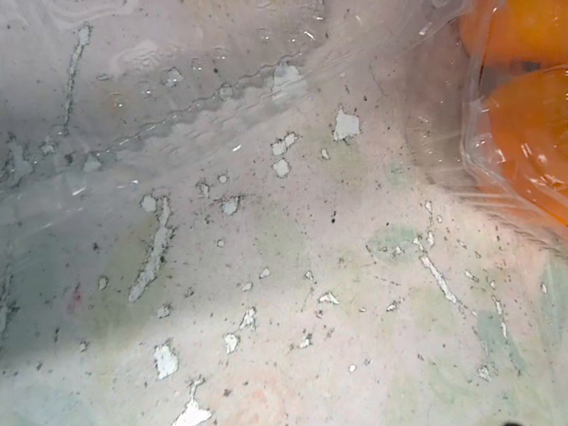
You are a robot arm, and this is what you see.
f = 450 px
From where this photo was taken, how far away is pixel (x=506, y=279)? Answer in inches. Answer in a sentence.
Answer: Pixel (x=506, y=279) lies at roughly 10.3 inches from the camera.
From where this photo was taken, how far away is pixel (x=86, y=297)? Answer in inches. Answer in a sentence.
Answer: Pixel (x=86, y=297) lies at roughly 6.8 inches from the camera.
From where this photo was taken, how far away is pixel (x=269, y=409)? Answer in inches. Answer in a sentence.
Answer: Pixel (x=269, y=409) lies at roughly 8.0 inches from the camera.
From where this photo was taken, how far away is pixel (x=521, y=167)? Answer in inches. Answer in a sentence.
Answer: Pixel (x=521, y=167) lies at roughly 7.7 inches from the camera.
From where this photo was taken, how far away is pixel (x=384, y=197)? Answer in inches. Answer in a sentence.
Answer: Pixel (x=384, y=197) lies at roughly 9.1 inches from the camera.
From where this photo was taken, how far away is pixel (x=230, y=59)? Answer in inches. Answer in a sentence.
Answer: Pixel (x=230, y=59) lies at roughly 7.8 inches from the camera.
Pixel (x=225, y=20) is how far from the camera? Answer in inches. Answer in a sentence.
Answer: From the viewpoint of this photo, pixel (x=225, y=20) is 7.8 inches away.
What's the length of the vector from pixel (x=521, y=167) to pixel (x=86, y=297)? Answer in inches. Answer in a sentence.
Answer: From pixel (x=521, y=167) to pixel (x=86, y=297) it is 7.4 inches.
